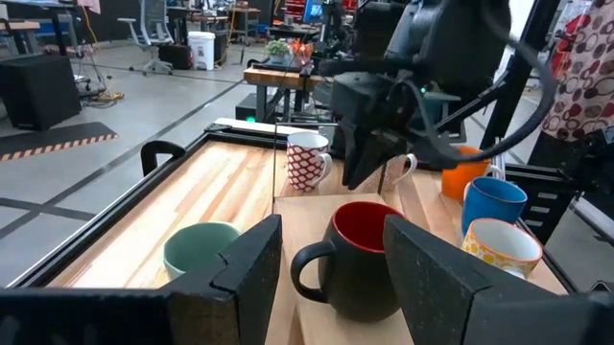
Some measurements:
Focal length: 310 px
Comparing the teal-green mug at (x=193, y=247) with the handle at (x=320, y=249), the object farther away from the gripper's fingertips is the teal-green mug.
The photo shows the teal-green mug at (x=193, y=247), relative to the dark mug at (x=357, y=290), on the left.
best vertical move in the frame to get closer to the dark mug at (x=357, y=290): down
